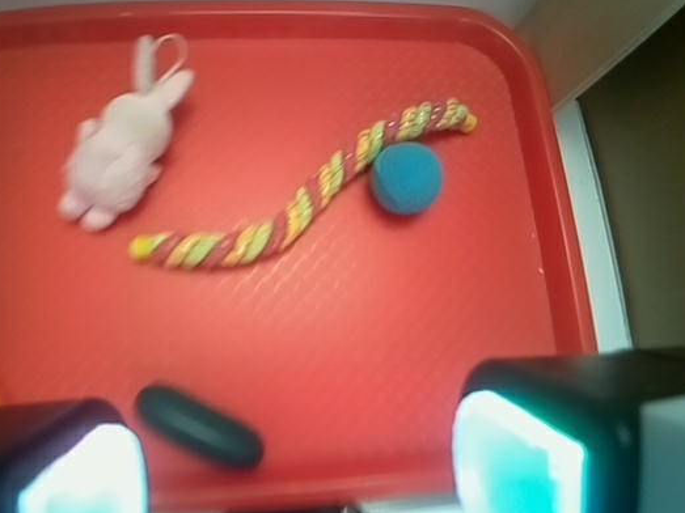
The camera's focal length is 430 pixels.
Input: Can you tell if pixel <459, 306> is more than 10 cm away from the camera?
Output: Yes.
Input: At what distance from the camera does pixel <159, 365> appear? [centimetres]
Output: Around 23.0 cm.
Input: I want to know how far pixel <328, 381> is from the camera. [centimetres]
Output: Around 24.4 cm.
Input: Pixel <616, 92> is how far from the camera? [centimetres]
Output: Around 29.3 cm.
